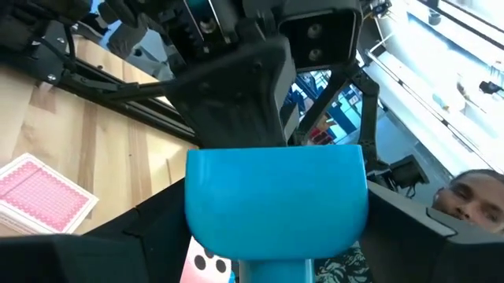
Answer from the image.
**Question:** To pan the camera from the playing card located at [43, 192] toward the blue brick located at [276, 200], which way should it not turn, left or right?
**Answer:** left

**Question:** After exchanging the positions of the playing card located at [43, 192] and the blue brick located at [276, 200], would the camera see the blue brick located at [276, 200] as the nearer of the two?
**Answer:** no

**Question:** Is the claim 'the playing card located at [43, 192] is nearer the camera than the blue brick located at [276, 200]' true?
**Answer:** no

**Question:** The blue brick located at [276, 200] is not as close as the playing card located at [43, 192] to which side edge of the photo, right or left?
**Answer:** left

